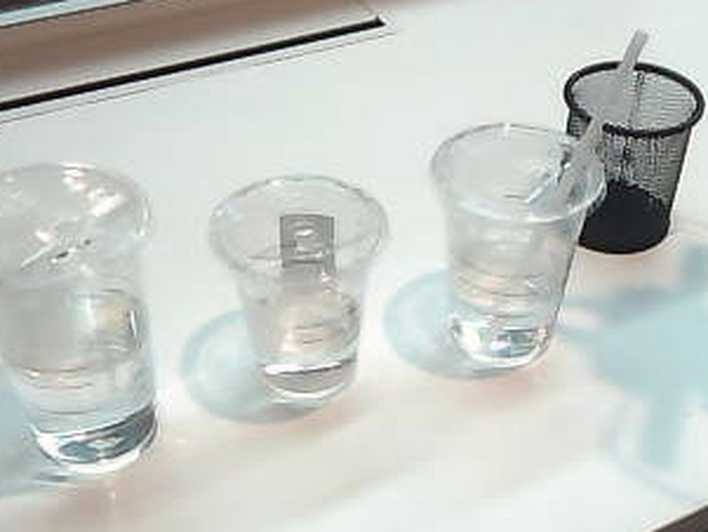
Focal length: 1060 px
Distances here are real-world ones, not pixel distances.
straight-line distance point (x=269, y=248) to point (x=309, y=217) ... 2.9 centimetres.
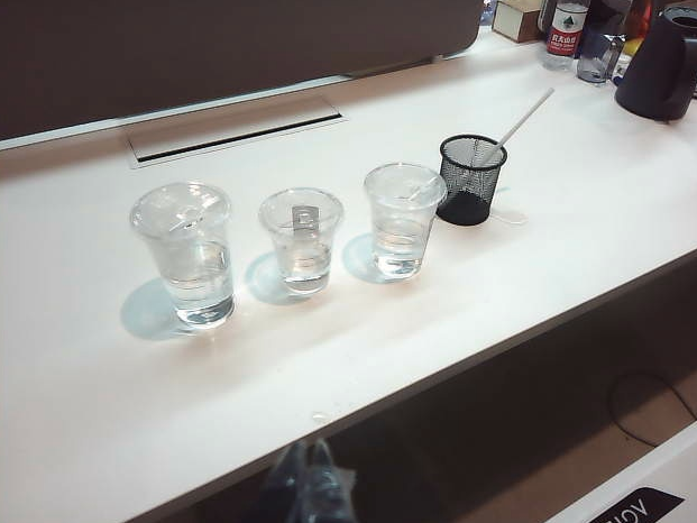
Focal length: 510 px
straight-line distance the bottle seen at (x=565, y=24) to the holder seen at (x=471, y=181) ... 64.1 centimetres.
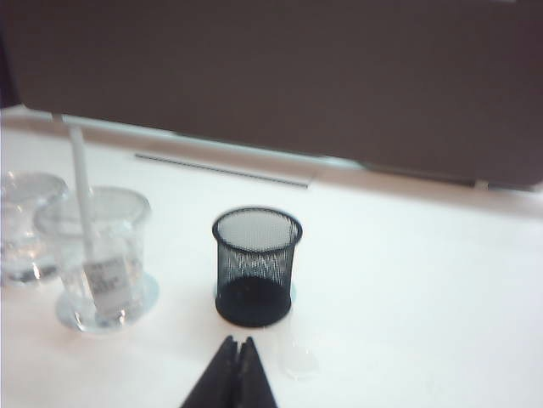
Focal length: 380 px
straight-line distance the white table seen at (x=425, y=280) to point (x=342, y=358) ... 17.8 centimetres.
